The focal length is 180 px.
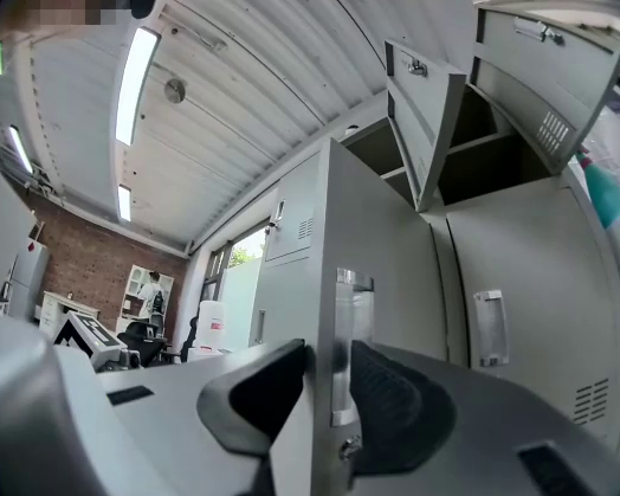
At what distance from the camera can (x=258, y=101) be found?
1.345 meters

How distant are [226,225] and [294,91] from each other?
7.273ft

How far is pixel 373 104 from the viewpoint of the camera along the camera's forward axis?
115.8 centimetres

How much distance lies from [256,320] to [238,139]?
1909 millimetres

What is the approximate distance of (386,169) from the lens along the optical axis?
685 millimetres

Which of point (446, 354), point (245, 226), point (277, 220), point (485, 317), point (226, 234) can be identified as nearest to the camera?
point (485, 317)

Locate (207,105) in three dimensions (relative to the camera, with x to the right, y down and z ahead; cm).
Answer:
(-99.8, -134.8, 135.2)

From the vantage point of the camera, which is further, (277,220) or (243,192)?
(243,192)

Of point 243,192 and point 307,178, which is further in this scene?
point 243,192

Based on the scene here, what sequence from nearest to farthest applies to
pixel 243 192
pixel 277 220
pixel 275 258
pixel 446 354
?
pixel 446 354 < pixel 275 258 < pixel 277 220 < pixel 243 192

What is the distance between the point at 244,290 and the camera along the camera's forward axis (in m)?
2.326

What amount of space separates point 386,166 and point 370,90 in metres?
1.110

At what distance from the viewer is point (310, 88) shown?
1.224 metres

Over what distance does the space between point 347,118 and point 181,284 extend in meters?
4.830

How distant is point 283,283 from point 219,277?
3054 mm

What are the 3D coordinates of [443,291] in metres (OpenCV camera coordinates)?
(0.218, 0.071, 0.243)

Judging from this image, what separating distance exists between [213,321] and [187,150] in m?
1.955

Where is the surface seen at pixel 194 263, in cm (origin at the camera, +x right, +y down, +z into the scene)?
(-263.2, 33.0, 374.6)

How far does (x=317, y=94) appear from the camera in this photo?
4.160ft

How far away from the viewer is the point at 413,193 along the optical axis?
0.341m

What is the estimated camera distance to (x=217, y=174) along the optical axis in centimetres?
219.4

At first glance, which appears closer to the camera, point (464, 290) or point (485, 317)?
point (485, 317)

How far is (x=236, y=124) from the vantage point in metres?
1.563
